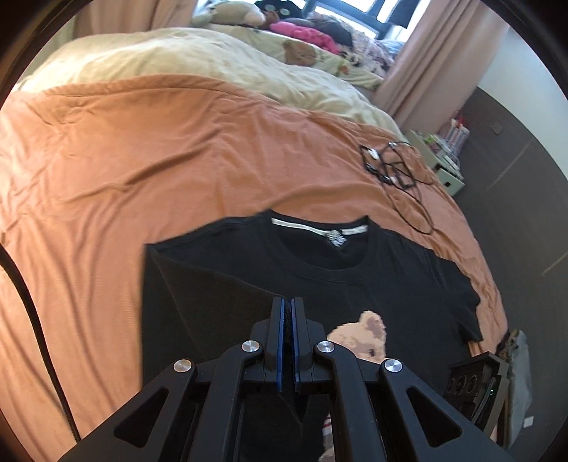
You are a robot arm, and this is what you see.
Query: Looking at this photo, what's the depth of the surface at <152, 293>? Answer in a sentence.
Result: Measured from the camera, the surface at <152, 293> is 19.9 centimeters away.
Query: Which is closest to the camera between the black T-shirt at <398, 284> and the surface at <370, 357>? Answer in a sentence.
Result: Between the surface at <370, 357> and the black T-shirt at <398, 284>, the nearer to the camera turns out to be the surface at <370, 357>.
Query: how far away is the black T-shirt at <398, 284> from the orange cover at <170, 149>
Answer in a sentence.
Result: The segment joining the orange cover at <170, 149> and the black T-shirt at <398, 284> has a length of 44.6 centimeters.
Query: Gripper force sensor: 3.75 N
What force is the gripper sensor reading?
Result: The gripper force sensor reads 3.75 N.
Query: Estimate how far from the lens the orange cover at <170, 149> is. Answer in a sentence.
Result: The z-distance from the camera to the orange cover at <170, 149> is 31.3 centimeters.
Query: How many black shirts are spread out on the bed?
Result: There is one black shirt spread out on the bed.
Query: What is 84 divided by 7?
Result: 84 divided by 7 is 12.
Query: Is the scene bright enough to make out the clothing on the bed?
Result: Yes, the scene is bright enough to see the clothing clearly.
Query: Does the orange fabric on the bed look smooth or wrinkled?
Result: The orange fabric looks wrinkled, with many soft creases.
